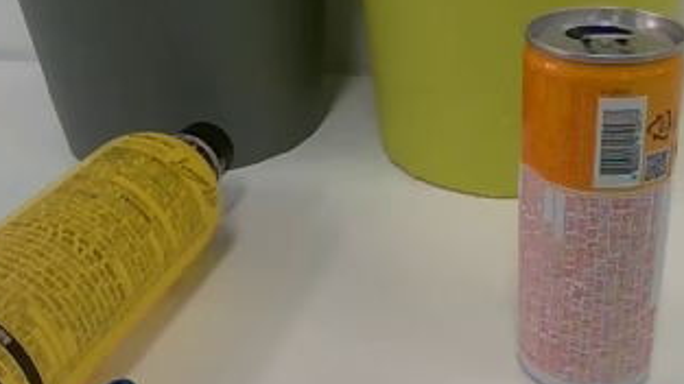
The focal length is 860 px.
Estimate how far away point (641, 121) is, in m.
0.260
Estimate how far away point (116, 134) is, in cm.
46.6
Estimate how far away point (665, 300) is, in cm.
36.5
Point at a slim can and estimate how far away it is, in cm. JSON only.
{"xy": [599, 201], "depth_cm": 27.2}
